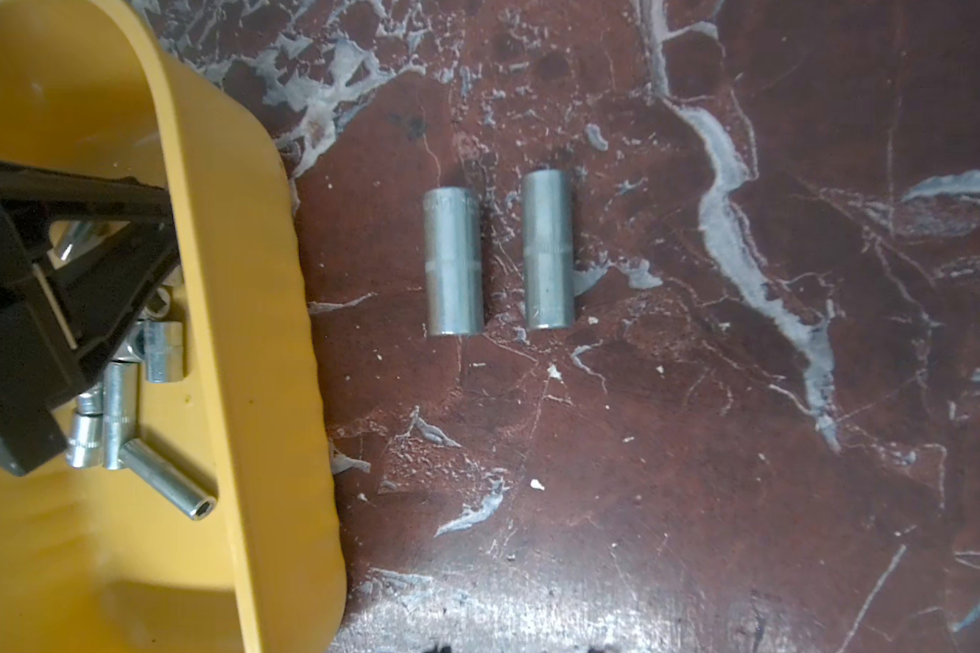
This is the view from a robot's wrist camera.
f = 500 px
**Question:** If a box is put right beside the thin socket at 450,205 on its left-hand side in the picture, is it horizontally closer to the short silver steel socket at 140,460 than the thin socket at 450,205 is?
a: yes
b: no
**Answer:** a

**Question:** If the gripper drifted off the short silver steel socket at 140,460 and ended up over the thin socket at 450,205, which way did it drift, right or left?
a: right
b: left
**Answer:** a

